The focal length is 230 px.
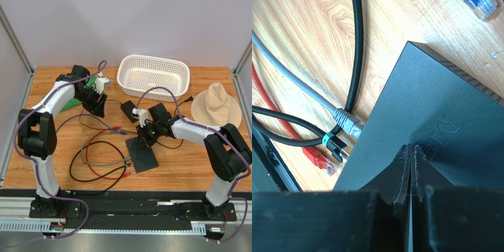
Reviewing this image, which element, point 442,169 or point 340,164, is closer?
point 442,169

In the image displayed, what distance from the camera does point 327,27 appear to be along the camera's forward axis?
0.20 m

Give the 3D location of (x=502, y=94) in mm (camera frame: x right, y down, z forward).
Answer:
(79, -20, 133)

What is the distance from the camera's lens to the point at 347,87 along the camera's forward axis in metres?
0.20

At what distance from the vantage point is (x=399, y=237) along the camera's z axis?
0.06 metres

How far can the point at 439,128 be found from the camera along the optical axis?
136 mm

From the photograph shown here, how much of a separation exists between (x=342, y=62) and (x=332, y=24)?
3.2 cm

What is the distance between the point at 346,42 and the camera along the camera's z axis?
192mm

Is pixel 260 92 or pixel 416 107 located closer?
pixel 416 107

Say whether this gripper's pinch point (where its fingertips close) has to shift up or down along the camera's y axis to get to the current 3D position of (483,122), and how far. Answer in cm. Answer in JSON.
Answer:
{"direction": "up", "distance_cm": 1.9}

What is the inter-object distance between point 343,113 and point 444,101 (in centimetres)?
9.1

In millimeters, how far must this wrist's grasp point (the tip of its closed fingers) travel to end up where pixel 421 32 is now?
82

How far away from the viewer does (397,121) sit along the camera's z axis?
15.1cm

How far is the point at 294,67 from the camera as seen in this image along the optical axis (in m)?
0.24

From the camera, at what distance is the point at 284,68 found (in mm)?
230

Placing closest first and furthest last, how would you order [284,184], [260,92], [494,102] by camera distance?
[494,102] → [260,92] → [284,184]

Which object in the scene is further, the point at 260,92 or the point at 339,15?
the point at 260,92

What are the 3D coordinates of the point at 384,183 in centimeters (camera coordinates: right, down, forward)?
(0.3, 2.2, 8.6)

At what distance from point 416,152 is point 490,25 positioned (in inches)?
3.51

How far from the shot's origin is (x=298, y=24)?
218 mm

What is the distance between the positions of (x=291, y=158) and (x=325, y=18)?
160 mm

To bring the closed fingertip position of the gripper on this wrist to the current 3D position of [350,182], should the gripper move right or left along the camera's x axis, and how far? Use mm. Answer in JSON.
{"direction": "left", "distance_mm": 44}

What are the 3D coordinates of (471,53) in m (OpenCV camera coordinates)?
(0.060, -0.047, 0.138)

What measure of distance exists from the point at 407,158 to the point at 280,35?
193 millimetres

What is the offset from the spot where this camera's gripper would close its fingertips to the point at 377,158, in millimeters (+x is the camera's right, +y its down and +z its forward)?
(-21, 7, 20)

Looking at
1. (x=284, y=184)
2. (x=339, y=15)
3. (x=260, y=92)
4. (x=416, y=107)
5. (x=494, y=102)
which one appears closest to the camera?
(x=494, y=102)

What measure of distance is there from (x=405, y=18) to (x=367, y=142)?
9.3cm
